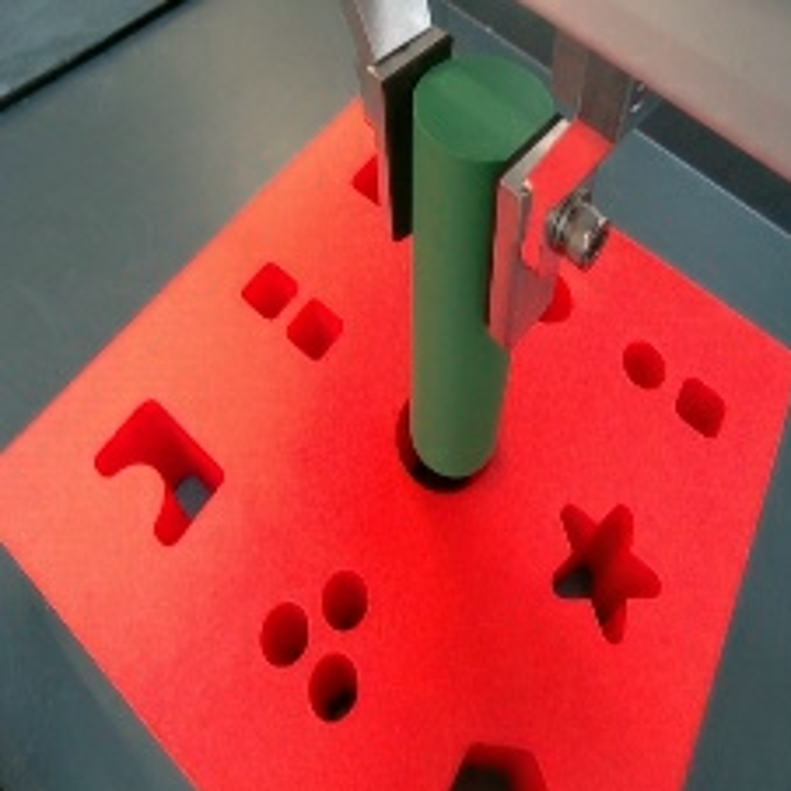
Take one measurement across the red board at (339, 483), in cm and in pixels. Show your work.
Physical size ≈ 23.6 cm
Edges: (92, 368), (717, 660)
Size in pixels = √((717 − 92)² + (660 − 368)²) = 690 px
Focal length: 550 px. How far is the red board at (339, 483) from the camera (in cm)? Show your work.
Depth = focal length × physical size ÷ size in pixels = 550 × 23.6 ÷ 690 = 18.8 cm
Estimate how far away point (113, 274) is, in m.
0.287
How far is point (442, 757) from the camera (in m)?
0.160
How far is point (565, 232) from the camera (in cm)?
10.8
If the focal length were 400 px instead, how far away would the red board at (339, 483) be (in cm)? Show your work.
Depth = focal length × physical size ÷ size in pixels = 400 × 23.6 ÷ 690 = 13.7 cm
